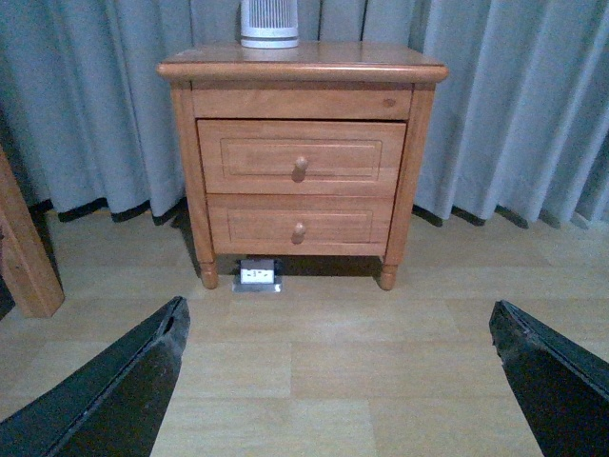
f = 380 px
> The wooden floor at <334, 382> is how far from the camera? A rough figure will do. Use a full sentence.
From the lens, the wooden floor at <334, 382> is about 68 cm away.
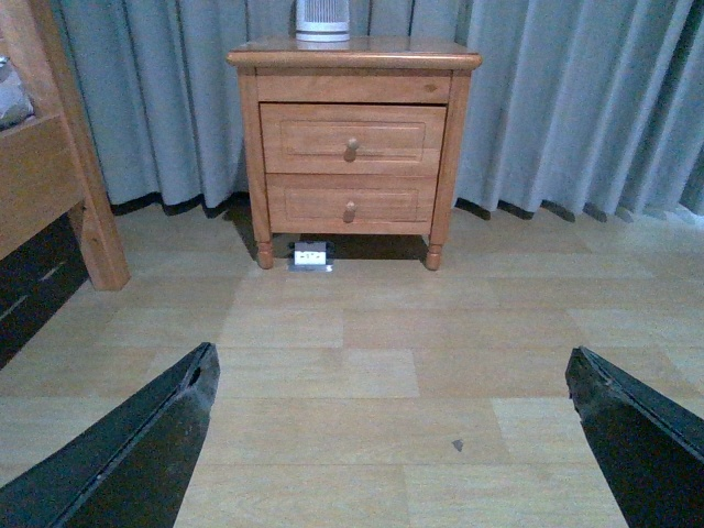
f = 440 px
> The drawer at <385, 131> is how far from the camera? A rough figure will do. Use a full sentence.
From the lens, the drawer at <385, 131> is about 90 cm away.
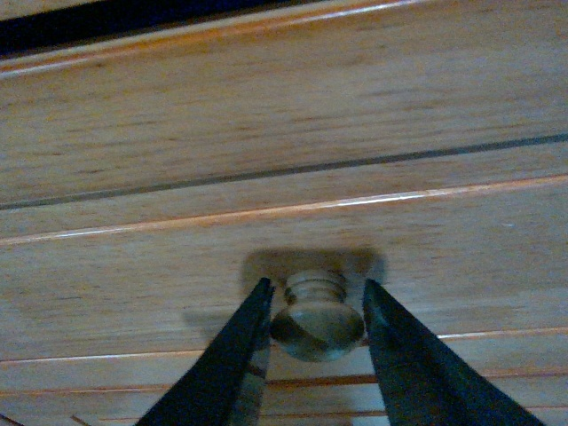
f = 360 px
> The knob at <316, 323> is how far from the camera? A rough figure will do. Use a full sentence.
From the lens, the knob at <316, 323> is about 9 cm away.
